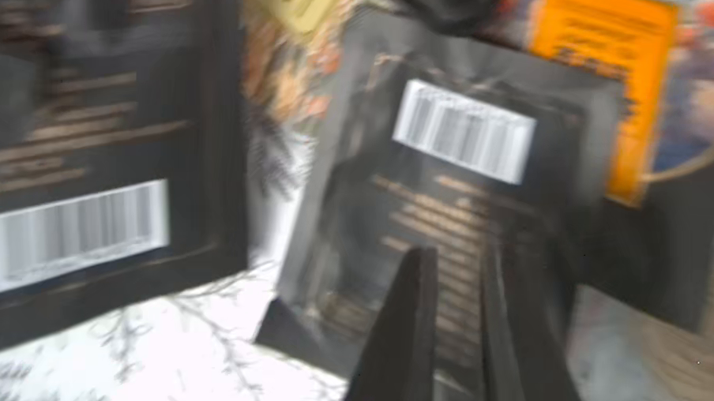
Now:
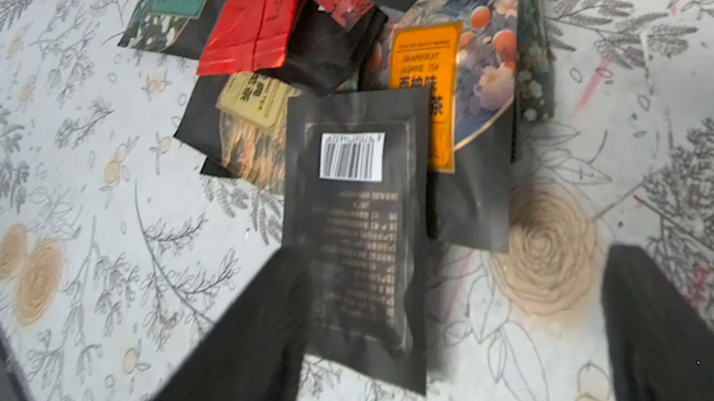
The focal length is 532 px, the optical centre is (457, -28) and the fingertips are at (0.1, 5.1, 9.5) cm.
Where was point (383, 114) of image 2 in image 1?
[533, 92]
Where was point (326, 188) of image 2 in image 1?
[407, 159]
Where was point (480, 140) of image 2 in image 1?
[687, 178]
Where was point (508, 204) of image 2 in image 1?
[704, 270]
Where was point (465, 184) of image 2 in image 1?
[656, 229]
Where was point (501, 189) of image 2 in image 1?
[702, 250]
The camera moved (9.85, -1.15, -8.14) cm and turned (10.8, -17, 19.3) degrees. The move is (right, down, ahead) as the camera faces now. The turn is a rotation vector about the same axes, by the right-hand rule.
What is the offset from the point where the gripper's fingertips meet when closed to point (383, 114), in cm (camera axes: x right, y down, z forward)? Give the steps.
Match in image 1: (533, 92)
Lens distortion: small
Corrected for the turn = (533, 92) rotated by (-10.8, 17, -19.3) degrees = (777, 154)
Shift in x = 777 - 383 = 394 px
Pixels from centre = 777 - 457 = 320 px
Depth = (focal length * move right - pixels from centre * move ahead) / shift = (532 * 9.85 - 320 * (-8.14)) / 394 = (5240.2 - (-2604.8)) / 394 = 7845 / 394 = 19.9 cm
Right of the camera ~ -2.8 cm
Down from the camera ~ 5.0 cm
From the fingertips = (right, down, depth) - fingertips = (-2.8, 5.0, 19.9) - (0.1, 5.1, 9.5) = (-2.9, -0.1, 10.4) cm
Would the fingertips close on that exact spot? no
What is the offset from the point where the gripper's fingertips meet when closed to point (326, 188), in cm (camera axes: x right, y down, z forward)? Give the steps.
Match in image 1: (407, 159)
Lens distortion: small
Corrected for the turn = (407, 159) rotated by (-10.8, 17, -19.3) degrees = (659, 268)
Shift in x = 659 - 326 = 333 px
Pixels from centre = 659 - 457 = 202 px
Depth = (focal length * move right - pixels from centre * move ahead) / shift = (532 * 9.85 - 202 * (-8.14)) / 333 = (5240.2 - (-1644.28)) / 333 = 6884.48 / 333 = 20.7 cm
Right of the camera ~ -5.1 cm
Down from the camera ~ 7.8 cm
From the fingertips = (right, down, depth) - fingertips = (-5.1, 7.8, 20.7) - (0.1, 5.1, 9.5) = (-5.2, 2.7, 11.2) cm
Would the fingertips close on that exact spot? no
